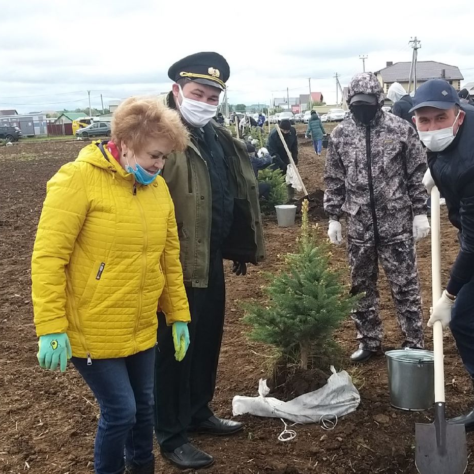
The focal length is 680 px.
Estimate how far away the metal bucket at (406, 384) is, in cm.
382.2
